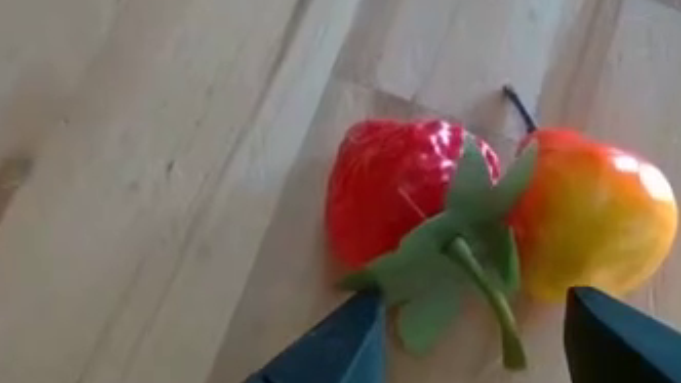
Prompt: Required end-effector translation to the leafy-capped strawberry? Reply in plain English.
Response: 1.5 cm left, 1.8 cm up and 1.0 cm forward in the hand's frame.

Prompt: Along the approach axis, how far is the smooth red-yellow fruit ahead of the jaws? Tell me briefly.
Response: About 1.0 cm along the axis.

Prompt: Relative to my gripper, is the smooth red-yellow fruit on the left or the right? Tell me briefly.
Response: Right for the smooth red-yellow fruit.

